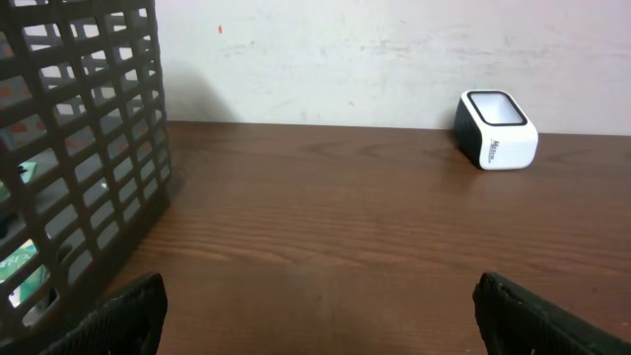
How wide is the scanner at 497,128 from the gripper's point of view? 4.7 inches
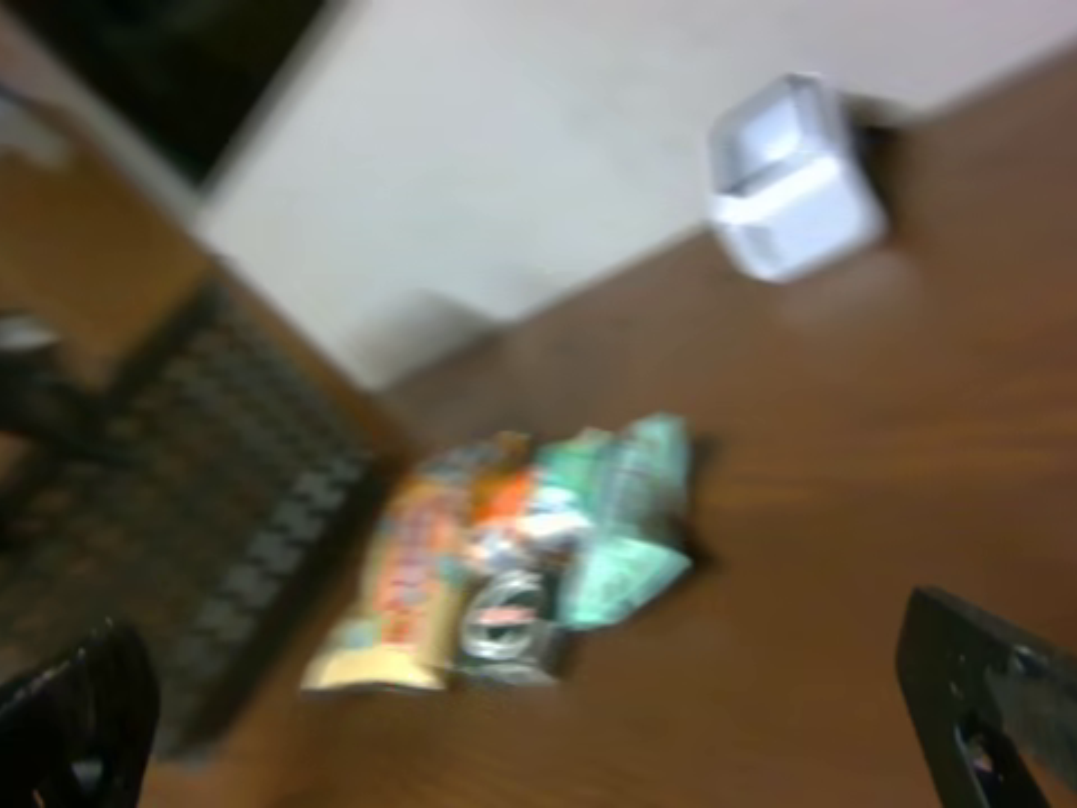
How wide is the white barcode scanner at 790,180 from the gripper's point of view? 3.7 inches
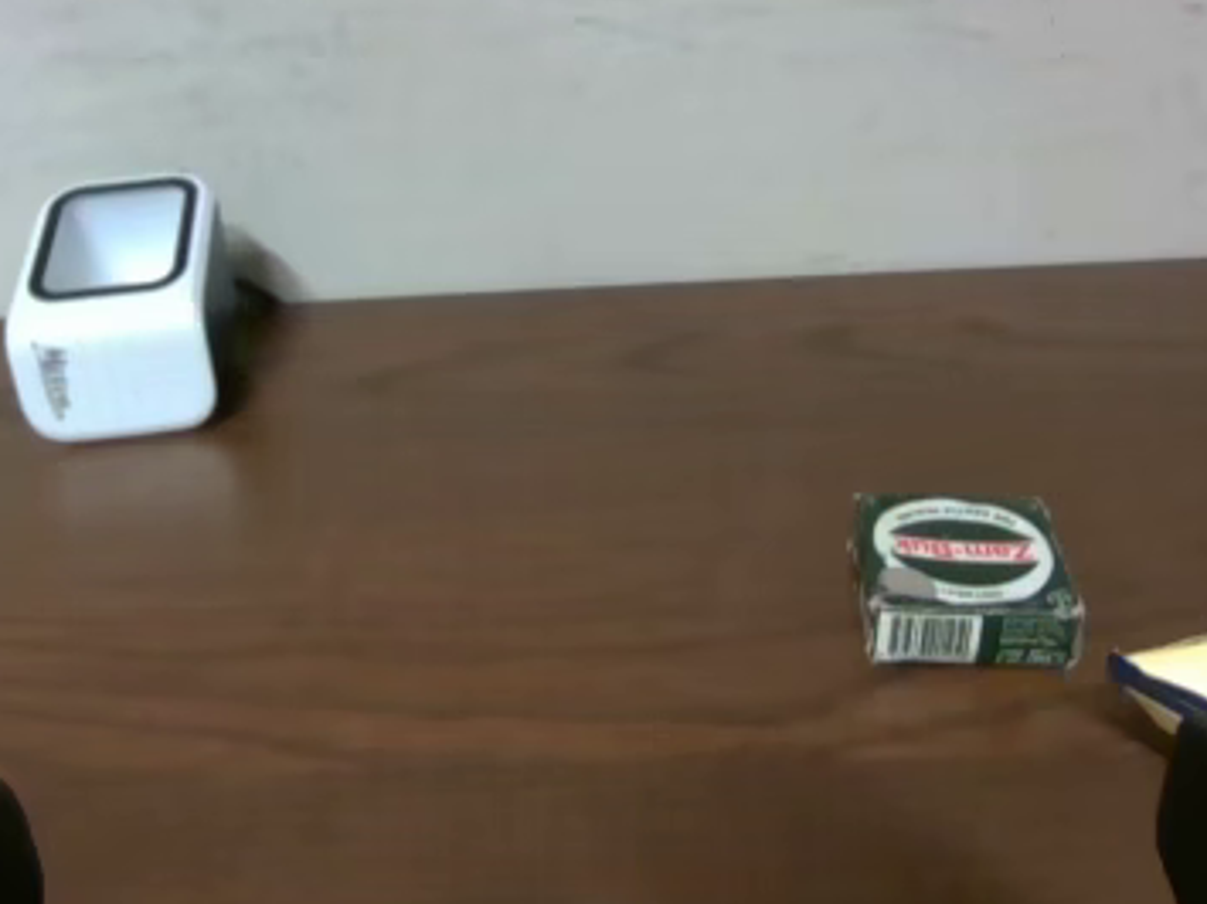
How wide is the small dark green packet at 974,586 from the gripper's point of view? 2.5 inches
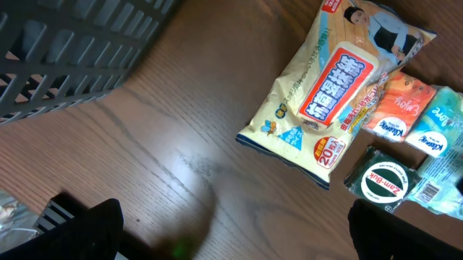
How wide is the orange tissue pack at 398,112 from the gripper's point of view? 1.8 inches
